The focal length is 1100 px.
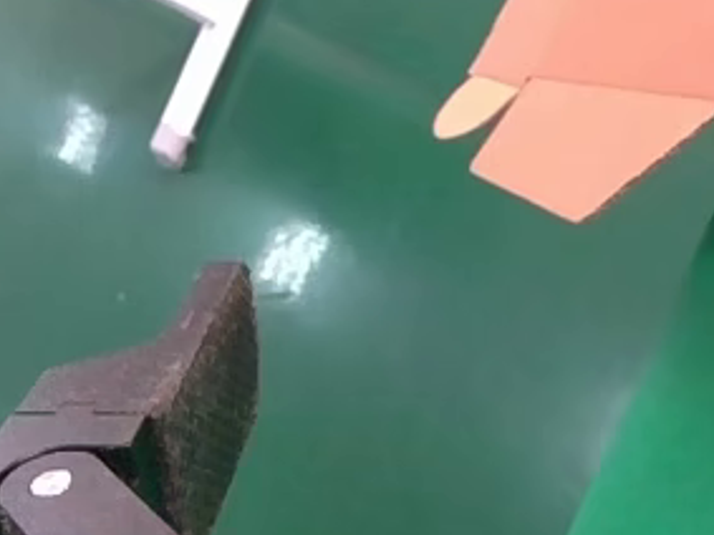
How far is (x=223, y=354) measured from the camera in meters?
0.147

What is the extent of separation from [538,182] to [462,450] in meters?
0.944

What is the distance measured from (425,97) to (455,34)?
91 millimetres

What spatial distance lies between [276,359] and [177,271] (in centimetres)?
26.4

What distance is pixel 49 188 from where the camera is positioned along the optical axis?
1976mm

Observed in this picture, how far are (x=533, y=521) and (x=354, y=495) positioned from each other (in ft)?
0.859

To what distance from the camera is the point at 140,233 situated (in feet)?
5.819

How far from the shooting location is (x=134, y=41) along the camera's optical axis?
74.62 inches

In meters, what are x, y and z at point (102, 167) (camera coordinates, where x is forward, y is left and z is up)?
(1.882, 0.404, 0.164)

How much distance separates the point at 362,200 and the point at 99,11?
77.8cm

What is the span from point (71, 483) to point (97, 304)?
5.678 ft

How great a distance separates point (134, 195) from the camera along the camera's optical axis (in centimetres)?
180.3

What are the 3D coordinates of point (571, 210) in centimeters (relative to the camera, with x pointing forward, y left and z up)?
(31.5, -6.3, 1.7)

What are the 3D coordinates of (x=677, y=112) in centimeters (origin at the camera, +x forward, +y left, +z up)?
(30.3, -9.2, 4.4)

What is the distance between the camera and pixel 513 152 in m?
0.397

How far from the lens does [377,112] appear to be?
1486mm

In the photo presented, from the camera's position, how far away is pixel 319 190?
1.527m

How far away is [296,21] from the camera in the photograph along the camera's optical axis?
1640mm
